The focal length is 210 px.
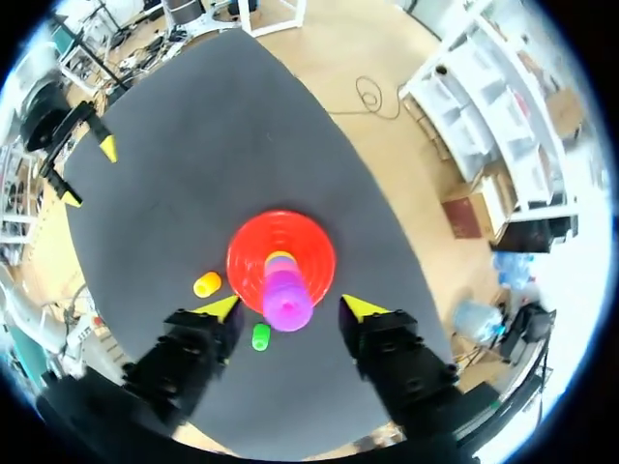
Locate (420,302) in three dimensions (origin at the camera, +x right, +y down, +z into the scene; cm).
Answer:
(25.2, 15.8, 34.7)

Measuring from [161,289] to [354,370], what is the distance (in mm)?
415

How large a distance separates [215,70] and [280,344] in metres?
0.575

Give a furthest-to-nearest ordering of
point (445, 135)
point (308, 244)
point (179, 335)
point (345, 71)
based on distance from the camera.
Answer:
point (345, 71)
point (445, 135)
point (308, 244)
point (179, 335)

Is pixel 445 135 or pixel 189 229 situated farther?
pixel 445 135

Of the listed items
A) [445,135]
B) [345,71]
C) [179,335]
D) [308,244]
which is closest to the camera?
[179,335]

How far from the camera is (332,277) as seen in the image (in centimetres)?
31.4

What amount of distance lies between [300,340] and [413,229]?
109.2cm

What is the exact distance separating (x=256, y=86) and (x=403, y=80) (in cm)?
152.5

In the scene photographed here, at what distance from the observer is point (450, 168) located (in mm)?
1164

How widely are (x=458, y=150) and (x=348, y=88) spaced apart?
0.873 m

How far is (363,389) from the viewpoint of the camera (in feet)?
1.091

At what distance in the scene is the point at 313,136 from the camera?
0.336 metres

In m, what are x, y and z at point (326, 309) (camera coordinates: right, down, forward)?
(0.049, 0.146, 0.331)

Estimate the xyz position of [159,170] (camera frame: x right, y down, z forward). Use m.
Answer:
(-0.264, -0.105, 0.314)

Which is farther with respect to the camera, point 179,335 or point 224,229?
point 224,229

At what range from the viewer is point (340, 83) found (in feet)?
3.679

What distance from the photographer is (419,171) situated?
1.144 m

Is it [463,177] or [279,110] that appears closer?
[279,110]

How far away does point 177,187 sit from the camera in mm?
317

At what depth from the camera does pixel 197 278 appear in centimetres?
31.6

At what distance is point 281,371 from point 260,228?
0.280m

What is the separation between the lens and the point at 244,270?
0.992 feet
